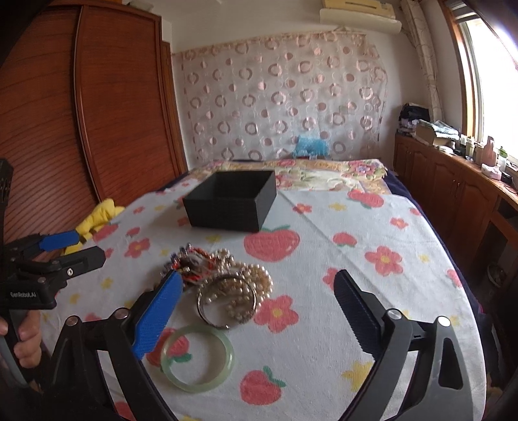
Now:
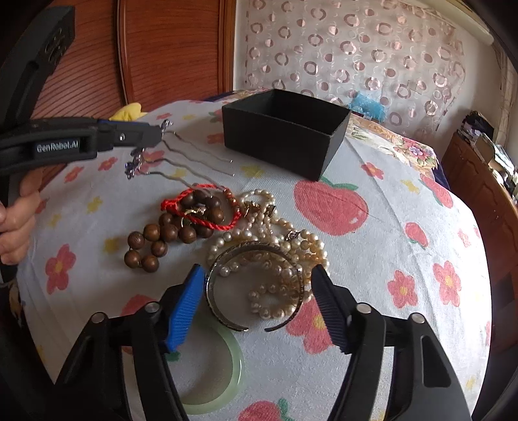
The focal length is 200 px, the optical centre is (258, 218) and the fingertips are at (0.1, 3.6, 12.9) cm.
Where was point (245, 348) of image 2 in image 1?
[232, 339]
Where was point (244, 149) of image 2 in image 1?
[204, 225]
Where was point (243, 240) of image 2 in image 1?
[214, 278]
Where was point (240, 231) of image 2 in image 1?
[212, 276]
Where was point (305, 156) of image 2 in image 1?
[244, 219]
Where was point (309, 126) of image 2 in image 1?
[243, 196]
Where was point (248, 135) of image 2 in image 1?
[204, 215]
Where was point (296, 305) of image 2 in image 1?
[255, 306]
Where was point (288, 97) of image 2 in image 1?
[227, 176]
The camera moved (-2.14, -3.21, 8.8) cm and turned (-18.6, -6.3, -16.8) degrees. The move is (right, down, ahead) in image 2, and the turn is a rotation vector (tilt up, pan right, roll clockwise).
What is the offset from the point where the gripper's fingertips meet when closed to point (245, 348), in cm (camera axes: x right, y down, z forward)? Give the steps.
Same point in image 1: (232, 339)
Lens distortion: large, but it has little effect on this depth
Without the rotation = (232, 339) rotated by (18.6, 6.3, 16.8) degrees = (235, 255)
Shift in y = 255 − 348 = -93 px
Pixels from centre = 255 − 218 = 37 px
Depth = (focal length × move down − pixels from centre × move ahead) ÷ shift = (200 × (-3.21) − 37 × 8.8) ÷ (-93) = (-642 − 325.6) ÷ (-93) = -967.6 ÷ (-93) = 10.4 cm
Right of the camera ≈ -0.8 cm
Down from the camera ≈ 8.1 cm
From the fingertips = (right, down, depth) − fingertips = (-0.8, 8.1, 10.4) − (0.1, 3.6, 12.9) = (-0.9, 4.5, -2.5) cm
Would closing now pinch that exact spot? no
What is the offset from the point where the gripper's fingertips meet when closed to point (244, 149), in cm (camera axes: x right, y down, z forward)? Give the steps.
Same point in image 1: (204, 225)
Lens distortion: small
Without the rotation = (204, 225) rotated by (18.6, 6.3, 16.8) degrees = (235, 146)
Shift in x = 235 − 244 = -9 px, too small to triangulate
Depth ≈ 22.8 cm
Right of the camera ≈ -1.7 cm
Down from the camera ≈ -8.2 cm
From the fingertips = (right, down, depth) − fingertips = (-1.7, -8.2, 22.8) − (0.1, 3.6, 12.9) = (-1.8, -11.8, 9.9) cm
Would closing now pinch that exact spot? no
